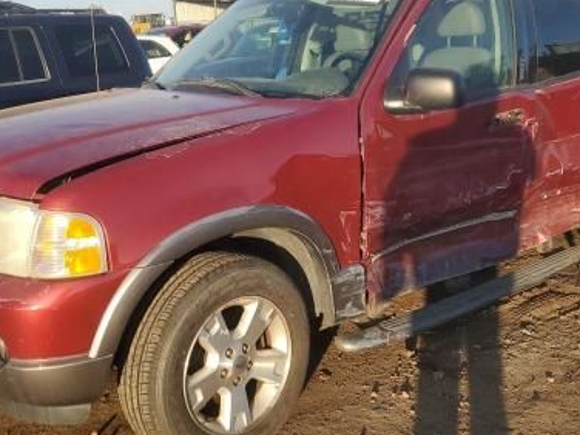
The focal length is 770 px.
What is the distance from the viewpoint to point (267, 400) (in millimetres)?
3138

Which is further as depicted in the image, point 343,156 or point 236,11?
point 236,11

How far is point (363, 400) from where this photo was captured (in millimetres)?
3507

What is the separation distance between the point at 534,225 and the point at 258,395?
191cm

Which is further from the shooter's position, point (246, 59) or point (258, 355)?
point (246, 59)

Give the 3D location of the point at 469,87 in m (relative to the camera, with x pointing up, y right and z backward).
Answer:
(0.62, 0.86, -3.68)

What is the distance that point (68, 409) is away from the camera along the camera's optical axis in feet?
8.89

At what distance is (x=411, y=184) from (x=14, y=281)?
1.75 m

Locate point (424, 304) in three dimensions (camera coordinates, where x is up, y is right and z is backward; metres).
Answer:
(-0.50, 0.78, -4.45)

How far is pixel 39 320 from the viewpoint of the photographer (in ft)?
8.33

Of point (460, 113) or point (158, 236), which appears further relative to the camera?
point (460, 113)

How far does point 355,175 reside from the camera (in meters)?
3.25

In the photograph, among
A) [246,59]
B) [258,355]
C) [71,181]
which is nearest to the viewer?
[71,181]

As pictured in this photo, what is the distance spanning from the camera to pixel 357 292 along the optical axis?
3368 mm

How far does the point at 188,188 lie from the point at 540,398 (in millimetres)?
1882

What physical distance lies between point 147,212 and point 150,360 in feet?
1.74

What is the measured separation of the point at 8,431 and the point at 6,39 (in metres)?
3.93

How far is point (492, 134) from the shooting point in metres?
3.74

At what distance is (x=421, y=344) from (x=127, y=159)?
6.56ft

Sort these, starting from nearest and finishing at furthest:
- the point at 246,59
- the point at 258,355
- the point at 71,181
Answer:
the point at 71,181, the point at 258,355, the point at 246,59

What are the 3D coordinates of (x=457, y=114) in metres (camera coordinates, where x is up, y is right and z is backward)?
(0.48, 0.78, -3.57)

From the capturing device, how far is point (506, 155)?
3824 mm

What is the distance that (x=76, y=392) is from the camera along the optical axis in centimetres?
266
